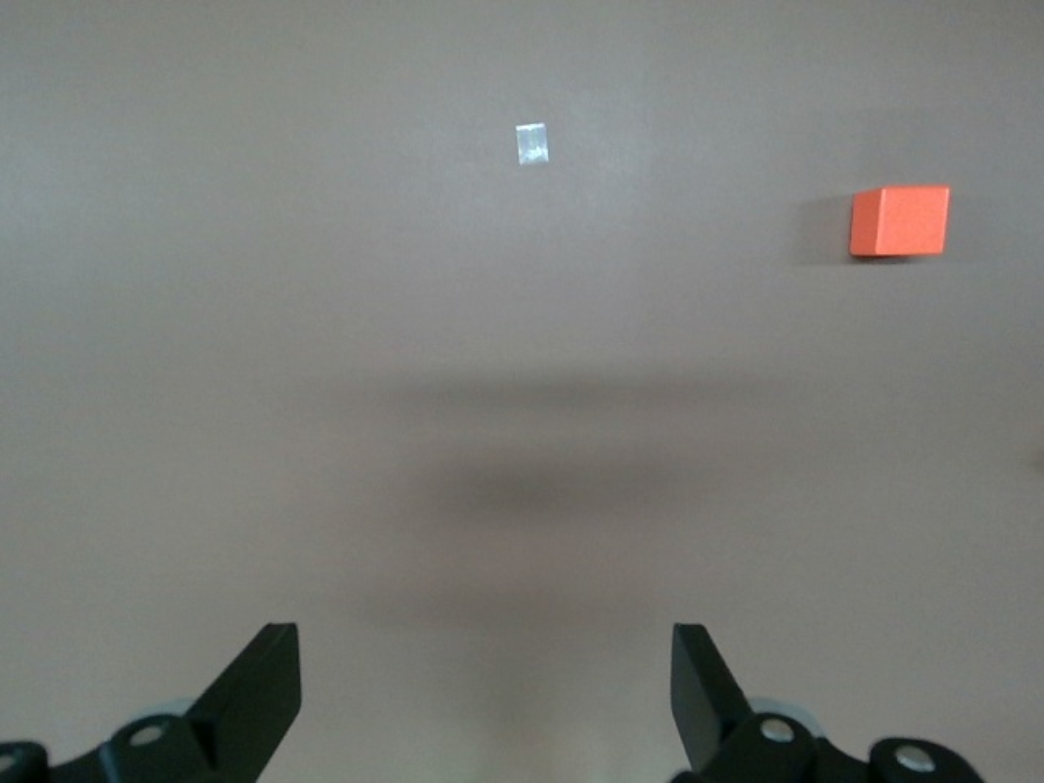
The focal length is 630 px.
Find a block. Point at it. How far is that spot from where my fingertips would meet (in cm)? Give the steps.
Where the fingertips would meet: pixel (487, 637), depth ~ 16.4 cm
Block: pixel (898, 219), depth ~ 46.5 cm
Forward = object depth - fingertip depth = 46.5 - 16.4 = 30.1 cm
Right of the fingertips ~ 28.5 cm
Down from the fingertips ~ -19.5 cm
Total distance = sqrt(forward**2 + right**2 + down**2) = sqrt(30.1**2 + 28.5**2 + (-19.5)**2) = 45.8 cm
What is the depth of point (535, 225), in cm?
52.6
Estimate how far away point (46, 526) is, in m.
0.62
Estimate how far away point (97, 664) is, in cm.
65.4
